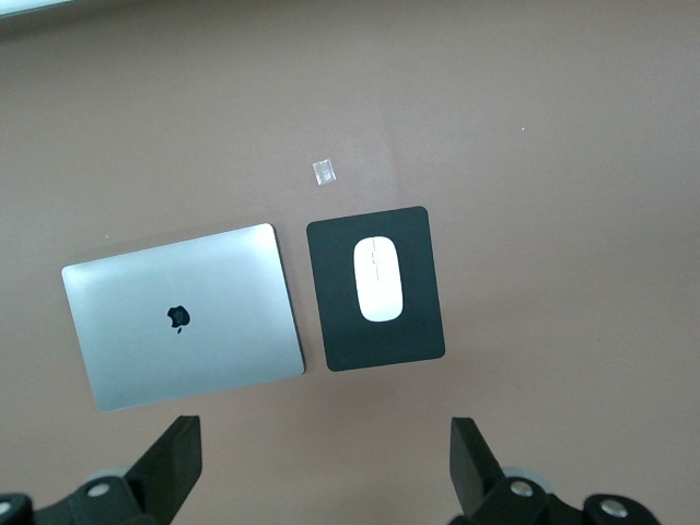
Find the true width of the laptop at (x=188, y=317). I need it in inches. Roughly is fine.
8 in.
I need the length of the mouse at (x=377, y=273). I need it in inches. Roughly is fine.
4 in.
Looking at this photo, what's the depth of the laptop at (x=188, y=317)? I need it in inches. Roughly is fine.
23 in.
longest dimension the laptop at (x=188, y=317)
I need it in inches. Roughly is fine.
12 in.
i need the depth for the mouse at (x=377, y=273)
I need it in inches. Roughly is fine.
22 in.
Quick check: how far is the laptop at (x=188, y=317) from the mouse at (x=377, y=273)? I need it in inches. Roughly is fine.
10 in.
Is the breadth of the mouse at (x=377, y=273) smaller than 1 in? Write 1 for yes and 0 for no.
0
